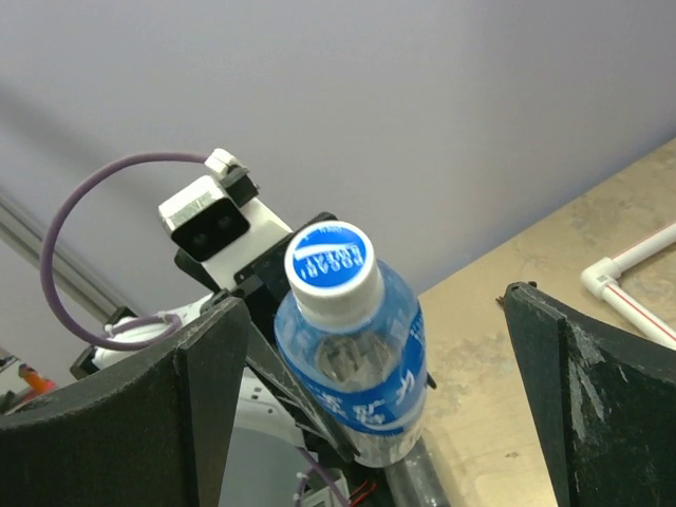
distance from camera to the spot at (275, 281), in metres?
0.283 metres or so.
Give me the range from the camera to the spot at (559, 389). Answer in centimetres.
Depth: 10.1 centimetres.
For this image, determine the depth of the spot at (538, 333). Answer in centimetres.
Roughly 11.6 centimetres from the viewpoint.
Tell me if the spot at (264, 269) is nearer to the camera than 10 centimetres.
No
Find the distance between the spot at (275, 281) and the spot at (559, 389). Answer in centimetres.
Looks like 20.3 centimetres.
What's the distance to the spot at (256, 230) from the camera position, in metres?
Close to 0.295 metres.
